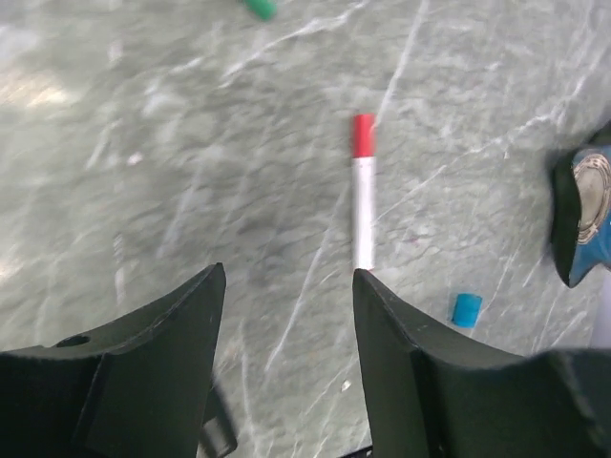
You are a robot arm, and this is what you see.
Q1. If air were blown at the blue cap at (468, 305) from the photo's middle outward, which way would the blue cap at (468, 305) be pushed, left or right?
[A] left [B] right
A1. [B]

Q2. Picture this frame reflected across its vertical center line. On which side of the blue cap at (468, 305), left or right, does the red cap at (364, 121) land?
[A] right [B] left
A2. [A]

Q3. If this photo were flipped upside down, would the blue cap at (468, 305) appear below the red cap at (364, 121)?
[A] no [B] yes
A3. [A]

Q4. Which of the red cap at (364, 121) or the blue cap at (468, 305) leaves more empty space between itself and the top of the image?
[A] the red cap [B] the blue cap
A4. [B]

